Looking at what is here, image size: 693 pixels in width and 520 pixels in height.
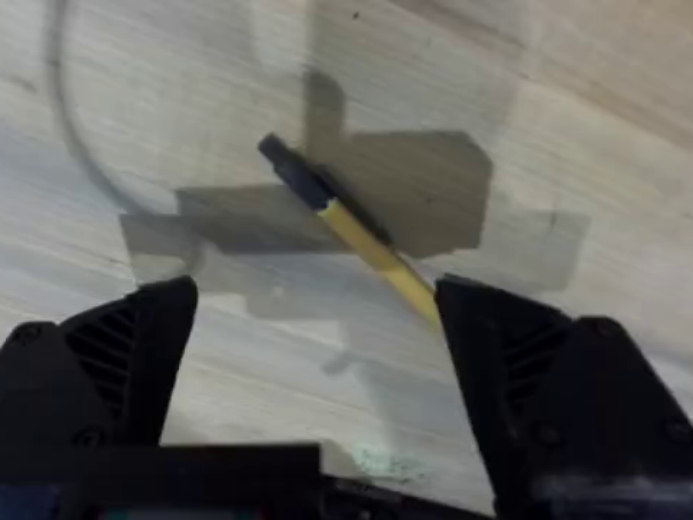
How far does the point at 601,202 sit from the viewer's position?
213 millimetres

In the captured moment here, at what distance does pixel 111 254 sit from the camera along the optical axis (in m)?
0.22

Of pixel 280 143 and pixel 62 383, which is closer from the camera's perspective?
pixel 62 383

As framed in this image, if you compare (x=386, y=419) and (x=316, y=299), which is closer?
(x=316, y=299)

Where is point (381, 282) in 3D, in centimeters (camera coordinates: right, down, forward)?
(1.5, 1.0, 23.1)

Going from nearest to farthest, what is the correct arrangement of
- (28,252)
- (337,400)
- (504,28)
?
(504,28)
(28,252)
(337,400)

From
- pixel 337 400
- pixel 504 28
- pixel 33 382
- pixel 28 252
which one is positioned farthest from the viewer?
pixel 337 400

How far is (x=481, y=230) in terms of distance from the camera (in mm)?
218

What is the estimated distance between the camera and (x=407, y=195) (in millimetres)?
206

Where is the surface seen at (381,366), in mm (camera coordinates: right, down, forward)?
(17, 52, 262)

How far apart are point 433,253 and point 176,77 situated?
0.12 meters

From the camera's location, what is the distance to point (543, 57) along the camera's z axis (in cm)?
17.9

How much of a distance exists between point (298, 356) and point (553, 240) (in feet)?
0.41

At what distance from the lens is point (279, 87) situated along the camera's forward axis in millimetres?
179

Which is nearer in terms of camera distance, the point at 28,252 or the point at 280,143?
the point at 280,143

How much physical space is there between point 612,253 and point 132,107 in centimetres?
19.9

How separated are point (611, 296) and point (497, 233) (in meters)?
0.07

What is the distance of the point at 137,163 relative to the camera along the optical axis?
192 mm

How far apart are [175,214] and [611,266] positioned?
0.18 meters

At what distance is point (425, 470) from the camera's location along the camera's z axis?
31.7 cm

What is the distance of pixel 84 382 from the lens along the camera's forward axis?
0.469 ft

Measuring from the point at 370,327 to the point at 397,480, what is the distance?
128 mm

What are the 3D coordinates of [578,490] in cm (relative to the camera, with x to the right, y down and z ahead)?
(3.9, 3.9, 9.3)
